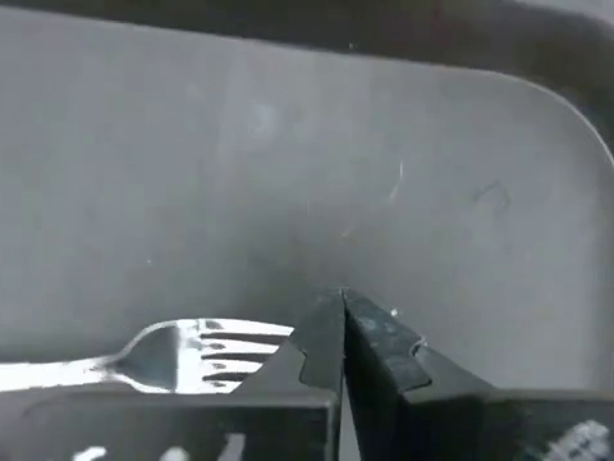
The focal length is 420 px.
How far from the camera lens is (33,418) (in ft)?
0.115

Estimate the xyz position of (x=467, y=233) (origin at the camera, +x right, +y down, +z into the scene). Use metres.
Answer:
(0.049, 0.001, 0.127)

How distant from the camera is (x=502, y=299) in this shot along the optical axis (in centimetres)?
12.7

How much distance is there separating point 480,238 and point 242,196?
7.3 centimetres

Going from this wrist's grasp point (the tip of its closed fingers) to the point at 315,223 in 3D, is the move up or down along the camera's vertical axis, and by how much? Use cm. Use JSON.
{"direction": "up", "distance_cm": 2.2}

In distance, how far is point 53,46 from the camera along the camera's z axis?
122 mm

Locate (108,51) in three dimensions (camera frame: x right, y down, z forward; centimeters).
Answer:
(-5.9, -5.3, 12.3)

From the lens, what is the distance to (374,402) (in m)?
0.075

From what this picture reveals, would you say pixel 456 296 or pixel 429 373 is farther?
pixel 456 296

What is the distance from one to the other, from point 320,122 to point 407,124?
0.027 metres

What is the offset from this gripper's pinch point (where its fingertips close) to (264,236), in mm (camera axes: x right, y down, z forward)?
(-23, -18, 15)

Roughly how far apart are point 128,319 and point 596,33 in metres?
0.156

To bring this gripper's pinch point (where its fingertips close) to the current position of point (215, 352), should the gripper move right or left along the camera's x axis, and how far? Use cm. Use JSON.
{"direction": "left", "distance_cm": 3.7}

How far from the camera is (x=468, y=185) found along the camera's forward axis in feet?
0.420

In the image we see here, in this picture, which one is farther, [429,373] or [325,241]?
[325,241]

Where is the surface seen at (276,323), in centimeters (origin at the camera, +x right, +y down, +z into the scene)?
(-0.9, 2.7, 12.2)

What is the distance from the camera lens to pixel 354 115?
0.127 m

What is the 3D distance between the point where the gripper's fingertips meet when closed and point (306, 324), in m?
0.029

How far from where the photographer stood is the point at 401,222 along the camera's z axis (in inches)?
4.97

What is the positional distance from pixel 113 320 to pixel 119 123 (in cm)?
5.8

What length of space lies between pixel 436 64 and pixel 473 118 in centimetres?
2.0

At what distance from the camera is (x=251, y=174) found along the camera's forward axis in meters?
0.124

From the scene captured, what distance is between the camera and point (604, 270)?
12.9 centimetres

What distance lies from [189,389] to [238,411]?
94 mm
